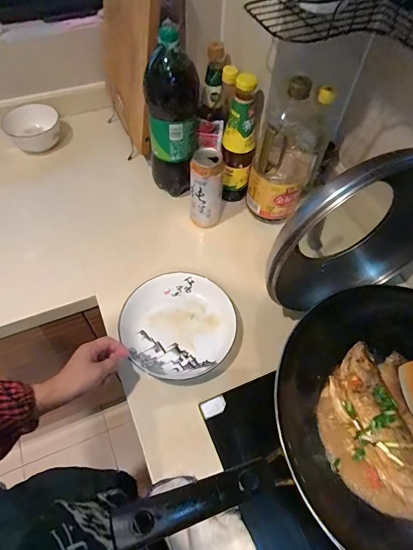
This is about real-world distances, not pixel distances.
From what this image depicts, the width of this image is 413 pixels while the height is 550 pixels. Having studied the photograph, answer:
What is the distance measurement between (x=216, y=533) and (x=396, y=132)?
2.370 feet

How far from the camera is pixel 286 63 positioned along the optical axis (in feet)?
1.956

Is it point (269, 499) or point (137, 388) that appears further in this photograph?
point (137, 388)

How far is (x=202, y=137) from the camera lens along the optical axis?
0.747m

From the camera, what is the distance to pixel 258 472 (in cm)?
36.6

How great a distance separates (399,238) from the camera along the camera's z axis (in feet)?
2.066

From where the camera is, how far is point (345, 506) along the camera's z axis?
1.455ft

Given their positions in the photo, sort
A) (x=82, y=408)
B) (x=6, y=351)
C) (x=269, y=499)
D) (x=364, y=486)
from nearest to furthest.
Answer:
(x=364, y=486) < (x=269, y=499) < (x=6, y=351) < (x=82, y=408)

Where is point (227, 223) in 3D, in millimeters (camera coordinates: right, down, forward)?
(48, -116, 811)

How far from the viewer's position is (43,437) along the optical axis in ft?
4.092

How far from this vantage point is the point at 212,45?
689 mm

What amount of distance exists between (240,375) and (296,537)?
0.230m

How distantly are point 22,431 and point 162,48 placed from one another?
2.008 feet

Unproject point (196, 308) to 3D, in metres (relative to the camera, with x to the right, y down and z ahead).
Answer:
(-0.019, 0.063, 0.665)

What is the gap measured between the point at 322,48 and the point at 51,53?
635 millimetres

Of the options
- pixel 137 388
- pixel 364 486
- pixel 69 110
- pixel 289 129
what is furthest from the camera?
pixel 69 110

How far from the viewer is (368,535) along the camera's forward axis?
0.425 metres

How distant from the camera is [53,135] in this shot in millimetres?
867

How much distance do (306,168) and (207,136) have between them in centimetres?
21.6

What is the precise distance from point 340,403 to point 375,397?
0.153 feet

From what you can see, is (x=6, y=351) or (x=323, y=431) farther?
(x=6, y=351)

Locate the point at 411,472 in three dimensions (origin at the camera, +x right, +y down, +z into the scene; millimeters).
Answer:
(261, 252, 459)

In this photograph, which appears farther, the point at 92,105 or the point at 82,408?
the point at 82,408
